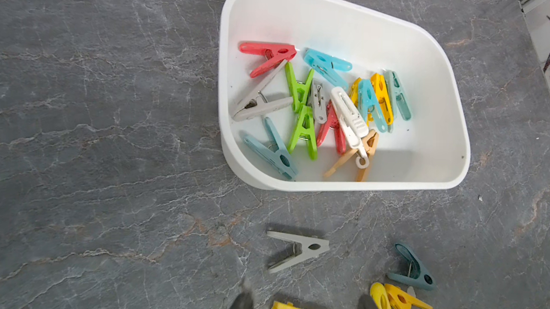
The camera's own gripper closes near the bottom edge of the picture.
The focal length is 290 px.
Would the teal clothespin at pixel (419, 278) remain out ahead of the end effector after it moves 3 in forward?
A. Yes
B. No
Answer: A.
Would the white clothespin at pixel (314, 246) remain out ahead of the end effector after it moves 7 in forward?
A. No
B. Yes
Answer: A.
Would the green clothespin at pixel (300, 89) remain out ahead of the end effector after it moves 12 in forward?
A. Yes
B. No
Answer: B.
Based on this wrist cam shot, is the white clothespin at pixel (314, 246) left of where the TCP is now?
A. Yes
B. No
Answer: B.
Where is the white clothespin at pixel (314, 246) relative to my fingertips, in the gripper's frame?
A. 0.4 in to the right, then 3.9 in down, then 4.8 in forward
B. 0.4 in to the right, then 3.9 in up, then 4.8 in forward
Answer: A.
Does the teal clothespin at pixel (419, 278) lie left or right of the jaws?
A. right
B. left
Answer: A.
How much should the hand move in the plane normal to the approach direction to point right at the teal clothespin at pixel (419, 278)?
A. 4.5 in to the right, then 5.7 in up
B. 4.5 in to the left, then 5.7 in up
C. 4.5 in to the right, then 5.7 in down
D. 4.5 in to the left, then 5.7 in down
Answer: C.
